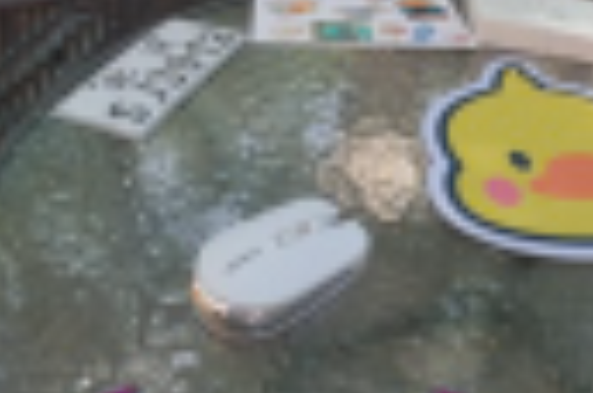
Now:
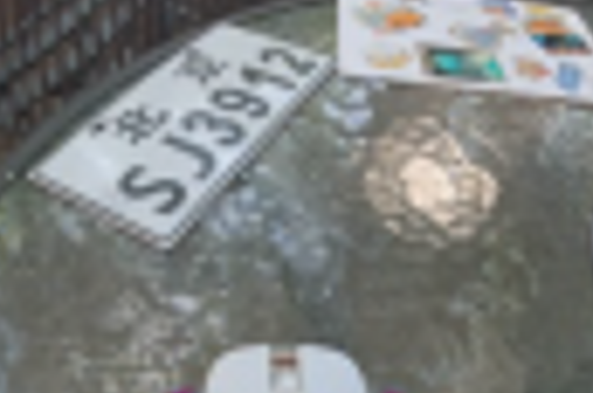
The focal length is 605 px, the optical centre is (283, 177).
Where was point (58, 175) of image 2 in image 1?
[68, 111]
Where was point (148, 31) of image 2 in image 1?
[119, 40]
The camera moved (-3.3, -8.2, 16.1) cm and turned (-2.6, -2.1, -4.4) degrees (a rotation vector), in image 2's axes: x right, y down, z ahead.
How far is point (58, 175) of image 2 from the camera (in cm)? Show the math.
Same point in image 1: (68, 111)
Lens distortion: too large to triangulate
Estimated depth ≈ 28.2 cm
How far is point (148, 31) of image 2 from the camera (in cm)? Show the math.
Same point in image 1: (119, 40)
Lens distortion: too large to triangulate
Estimated depth ≈ 64.4 cm
